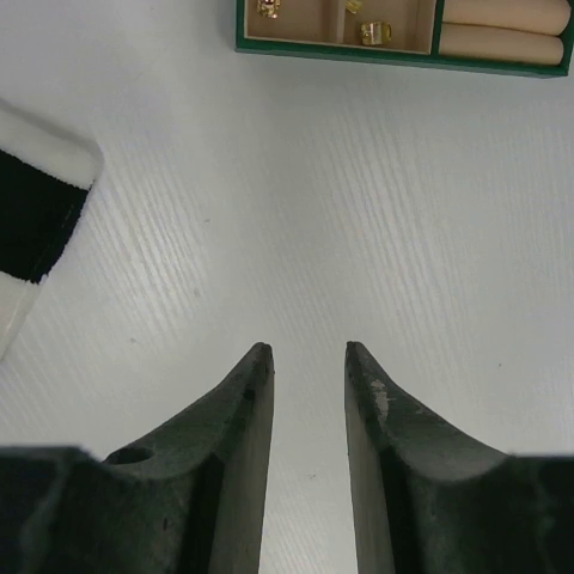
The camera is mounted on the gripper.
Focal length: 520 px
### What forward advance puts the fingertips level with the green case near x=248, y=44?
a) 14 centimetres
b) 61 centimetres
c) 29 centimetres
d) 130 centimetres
a

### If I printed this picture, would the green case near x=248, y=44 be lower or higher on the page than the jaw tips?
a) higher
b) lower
a

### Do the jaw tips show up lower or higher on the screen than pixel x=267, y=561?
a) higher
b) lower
a

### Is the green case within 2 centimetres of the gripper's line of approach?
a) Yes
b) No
b

